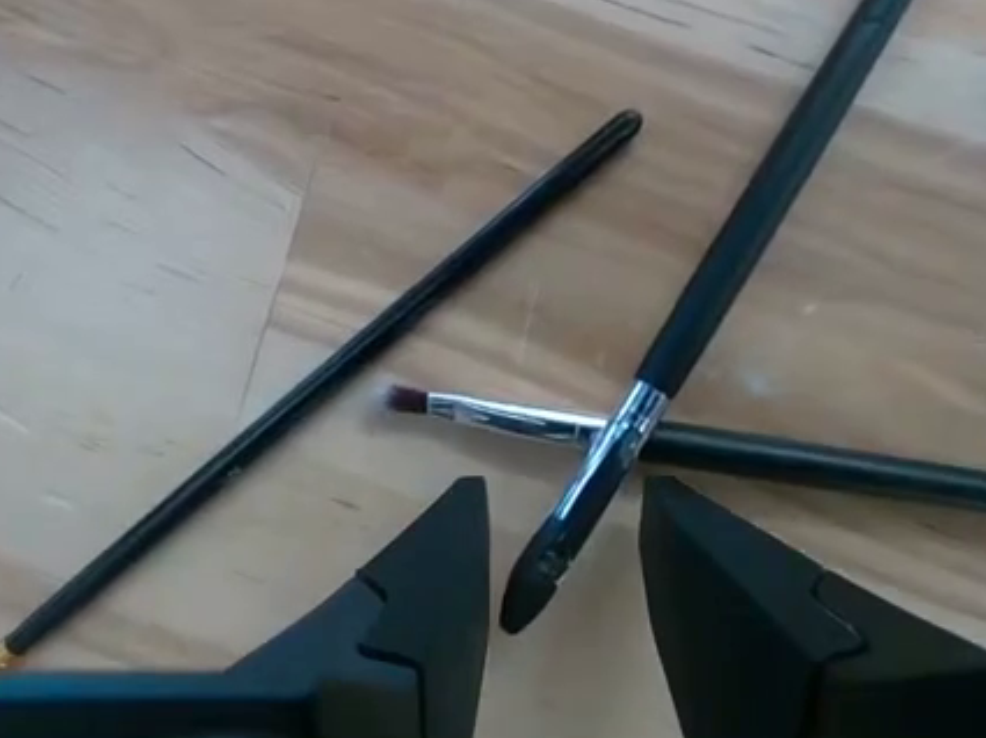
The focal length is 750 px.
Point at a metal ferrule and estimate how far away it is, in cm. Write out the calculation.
Position in the image: (560, 428)
Edges: (428, 406), (598, 433)
Size in the image = sqrt((598 - 428)^2 + (433 - 406)^2) = 172 px
Physical size: about 2.5 cm
Distance from the camera = focal length * physical size / size in the image = 750 * 2.5 / 172 = 10.9 cm
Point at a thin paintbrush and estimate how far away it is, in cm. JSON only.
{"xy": [801, 142], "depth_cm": 10.5}
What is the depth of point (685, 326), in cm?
10.5
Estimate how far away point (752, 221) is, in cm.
10.6
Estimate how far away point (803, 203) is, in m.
0.106
